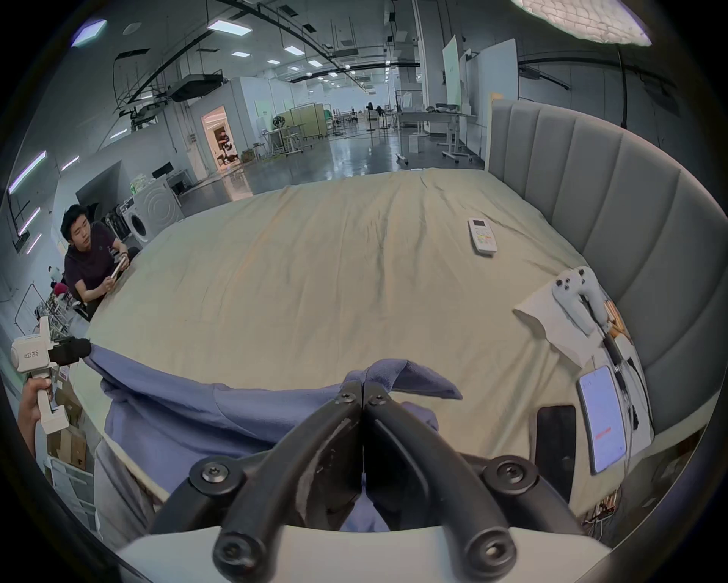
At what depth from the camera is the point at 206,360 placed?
1.021 ft

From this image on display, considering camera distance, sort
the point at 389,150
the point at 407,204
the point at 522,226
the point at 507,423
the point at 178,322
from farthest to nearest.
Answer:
the point at 389,150
the point at 407,204
the point at 522,226
the point at 178,322
the point at 507,423

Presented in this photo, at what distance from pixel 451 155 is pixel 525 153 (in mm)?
2753

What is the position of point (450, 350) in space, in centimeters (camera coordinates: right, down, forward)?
(12.2, 8.3, 28.3)

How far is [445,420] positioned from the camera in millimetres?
219

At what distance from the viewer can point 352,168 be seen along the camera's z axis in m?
2.79

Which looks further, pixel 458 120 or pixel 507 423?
pixel 458 120

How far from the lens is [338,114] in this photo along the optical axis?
4901 millimetres

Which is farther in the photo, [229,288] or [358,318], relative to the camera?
[229,288]

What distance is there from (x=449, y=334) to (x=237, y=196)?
3.81 meters

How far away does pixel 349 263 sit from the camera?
439 mm

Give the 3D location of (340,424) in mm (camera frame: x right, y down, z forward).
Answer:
(-9, 50, 71)

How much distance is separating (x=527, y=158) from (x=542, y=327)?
1.910 ft

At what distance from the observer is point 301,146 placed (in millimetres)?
4560

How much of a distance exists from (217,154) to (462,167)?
7216 mm

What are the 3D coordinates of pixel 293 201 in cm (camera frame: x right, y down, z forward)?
(-26.6, -33.7, 73.6)

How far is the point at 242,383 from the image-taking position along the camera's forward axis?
0.28m

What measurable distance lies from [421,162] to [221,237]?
281.2 cm

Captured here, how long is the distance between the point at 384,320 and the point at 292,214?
508mm

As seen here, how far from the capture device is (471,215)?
20.37 inches

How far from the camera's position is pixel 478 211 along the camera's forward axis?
529 millimetres

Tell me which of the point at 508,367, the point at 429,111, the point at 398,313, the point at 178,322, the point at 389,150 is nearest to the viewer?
the point at 508,367

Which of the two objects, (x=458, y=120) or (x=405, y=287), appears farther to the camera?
(x=458, y=120)
